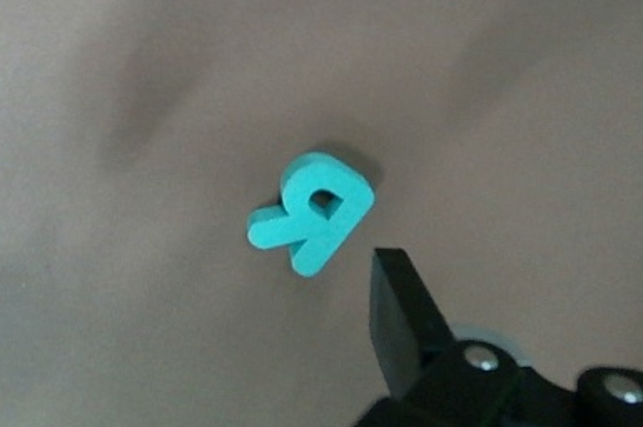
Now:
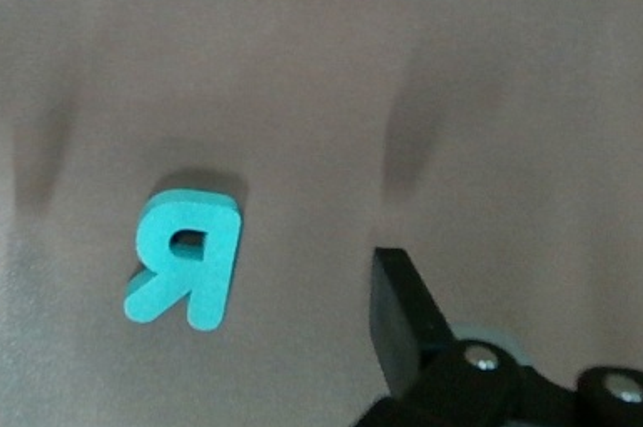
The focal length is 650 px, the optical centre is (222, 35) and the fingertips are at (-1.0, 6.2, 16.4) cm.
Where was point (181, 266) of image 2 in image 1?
[310, 218]
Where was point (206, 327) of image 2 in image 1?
[306, 274]
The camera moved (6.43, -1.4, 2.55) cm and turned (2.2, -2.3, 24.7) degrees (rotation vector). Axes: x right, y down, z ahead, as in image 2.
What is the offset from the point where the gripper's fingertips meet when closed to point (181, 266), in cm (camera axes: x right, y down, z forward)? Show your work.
Match in image 1: (310, 218)
Lens distortion: small
With the camera's turn undone = (310, 218) rotated by (-2.2, 2.3, -24.7) degrees = (412, 186)
Disparity in x = 412 − 181 = 231 px
Pixels from centre = 412 − 222 = 190 px
Depth = (focal length × move right − pixels from centre × move ahead) ÷ disparity = (650 × 6.43 − 190 × 2.55) ÷ 231 = (4179.5 − 484.5) ÷ 231 = 3695 ÷ 231 = 16.0 cm
Right of the camera = (x − centre x) × depth ÷ focal length = (181 − 222) × 16.0 ÷ 650 = -1.0 cm
Down from the camera = (y − centre y) × depth ÷ focal length = (266 − 35) × 16.0 ÷ 650 = 5.7 cm
Offset = (right, down, depth) − fingertips = (-1.0, 5.7, 16.0) − (-1.0, 6.2, 16.4) = (0.0, -0.5, -0.4) cm
Between the fingers? yes
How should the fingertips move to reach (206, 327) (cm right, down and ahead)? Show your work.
Match in image 1: (306, 274)
Lens distortion: small
With the camera's turn undone = (306, 274) rotated by (-2.2, 2.3, -24.7) degrees = (433, 240)
Disparity in x = 433 − 206 = 227 px
Pixels from centre = 433 − 222 = 211 px
Depth = (focal length × move right − pixels from centre × move ahead) ÷ disparity = (650 × 6.43 − 211 × 2.55) ÷ 227 = (4179.5 − 538.05) ÷ 227 = 3641.45 ÷ 227 = 16.0 cm
Right of the camera = (x − centre x) × depth ÷ focal length = (206 − 222) × 16.0 ÷ 650 = -0.4 cm
Down from the camera = (y − centre y) × depth ÷ focal length = (327 − 35) × 16.0 ÷ 650 = 7.2 cm
Offset = (right, down, depth) − fingertips = (-0.4, 7.2, 16.0) − (-1.0, 6.2, 16.4) = (0.6, 1.0, -0.4) cm
Between the fingers? maybe
